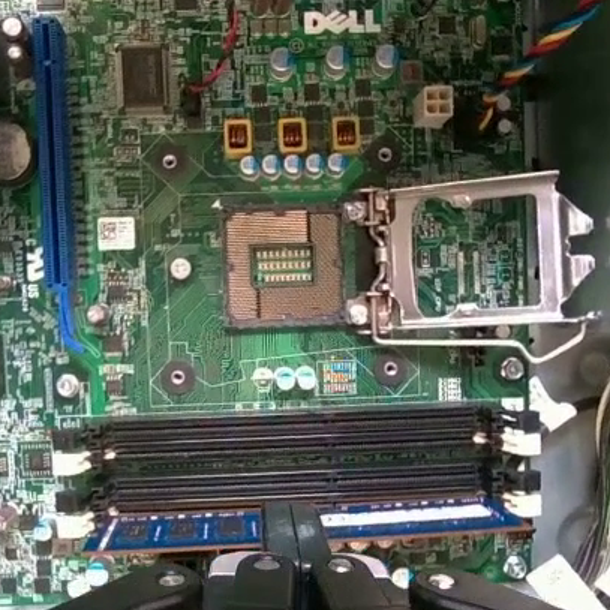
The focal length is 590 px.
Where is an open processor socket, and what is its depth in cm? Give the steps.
Location: (281, 266)
Endpoints: (283, 209), (283, 325)
Size in the image = 325 − 209 = 116 px
Actual size ≈ 4.0 cm
Distance = focal length × actual size ÷ size in the image = 590 × 4.0 ÷ 116 = 20.3 cm
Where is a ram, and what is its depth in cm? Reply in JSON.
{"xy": [173, 531], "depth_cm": 19.1}
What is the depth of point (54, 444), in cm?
19.2
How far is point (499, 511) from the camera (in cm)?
18.9
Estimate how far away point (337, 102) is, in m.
0.205
